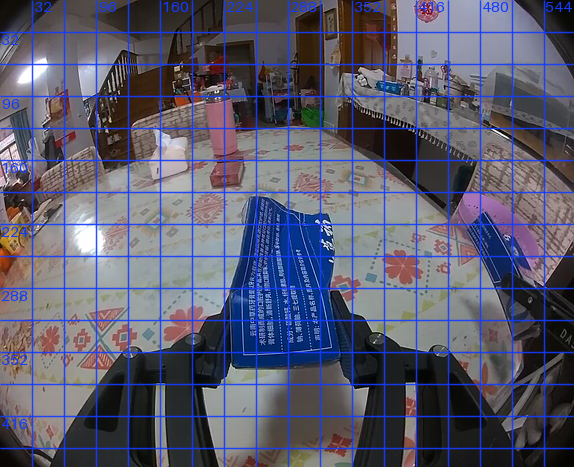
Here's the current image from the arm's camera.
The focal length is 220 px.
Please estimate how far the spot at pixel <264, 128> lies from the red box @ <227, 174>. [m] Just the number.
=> 3.518
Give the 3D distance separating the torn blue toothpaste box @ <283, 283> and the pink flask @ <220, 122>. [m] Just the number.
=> 0.497
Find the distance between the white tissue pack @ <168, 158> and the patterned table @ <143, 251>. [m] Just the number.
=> 0.265
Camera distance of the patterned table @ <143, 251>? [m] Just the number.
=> 0.274
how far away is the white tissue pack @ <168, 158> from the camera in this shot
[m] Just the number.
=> 0.432
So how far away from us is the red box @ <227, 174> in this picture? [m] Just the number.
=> 0.384
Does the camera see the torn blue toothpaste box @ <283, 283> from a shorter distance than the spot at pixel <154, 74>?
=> yes
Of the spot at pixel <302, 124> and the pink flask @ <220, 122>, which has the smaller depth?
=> pink flask @ <220, 122>
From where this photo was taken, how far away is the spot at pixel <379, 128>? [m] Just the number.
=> 1.299
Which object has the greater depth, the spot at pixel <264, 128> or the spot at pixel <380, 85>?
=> spot at pixel <264, 128>
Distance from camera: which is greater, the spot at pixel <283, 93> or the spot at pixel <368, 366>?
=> spot at pixel <283, 93>
